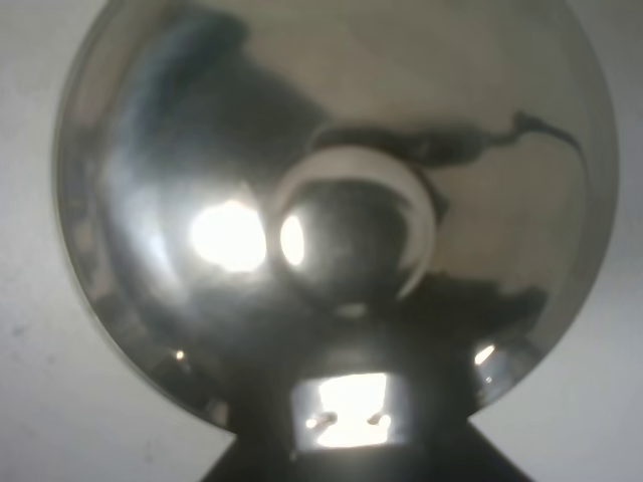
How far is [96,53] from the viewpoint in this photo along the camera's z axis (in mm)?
159

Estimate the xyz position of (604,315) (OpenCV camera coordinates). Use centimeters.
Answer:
(8.5, 2.2, 18.7)

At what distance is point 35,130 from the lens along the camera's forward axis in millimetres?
168

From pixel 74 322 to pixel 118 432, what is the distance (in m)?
0.038

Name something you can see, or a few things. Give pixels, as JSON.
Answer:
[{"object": "domed lid", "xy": [332, 141]}]

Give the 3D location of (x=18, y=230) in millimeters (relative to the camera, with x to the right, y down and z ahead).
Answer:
(-87, -3, 176)

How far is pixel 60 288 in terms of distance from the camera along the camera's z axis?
18.1 centimetres

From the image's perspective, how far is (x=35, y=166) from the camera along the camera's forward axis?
17.0 centimetres

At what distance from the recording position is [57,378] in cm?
18.9

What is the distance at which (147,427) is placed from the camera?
0.633ft

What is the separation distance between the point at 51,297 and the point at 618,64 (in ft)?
0.568

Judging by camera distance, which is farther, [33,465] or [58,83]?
[33,465]

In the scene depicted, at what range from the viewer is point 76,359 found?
18.7cm

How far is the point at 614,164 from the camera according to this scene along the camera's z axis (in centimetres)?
17.1

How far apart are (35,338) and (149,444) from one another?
4.8cm

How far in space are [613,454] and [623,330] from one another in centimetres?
4.3
